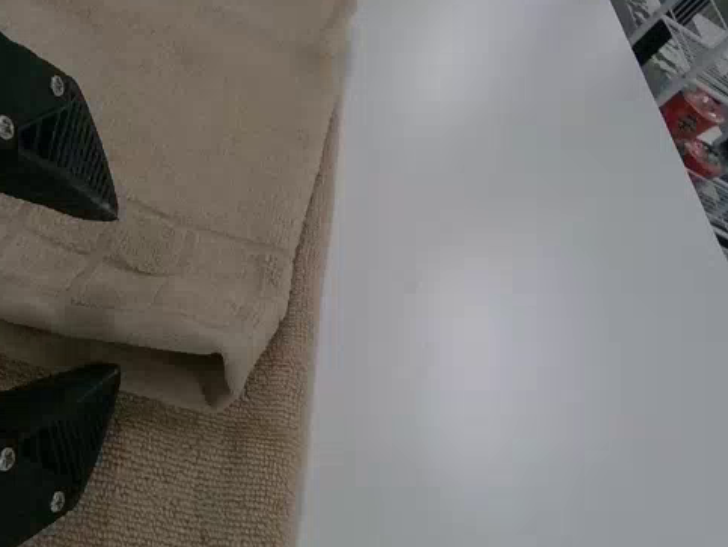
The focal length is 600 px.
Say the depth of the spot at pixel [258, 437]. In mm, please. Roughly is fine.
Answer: 212 millimetres.
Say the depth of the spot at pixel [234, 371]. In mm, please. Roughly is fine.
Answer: 209 millimetres.
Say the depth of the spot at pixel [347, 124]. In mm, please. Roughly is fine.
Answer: 361 millimetres.
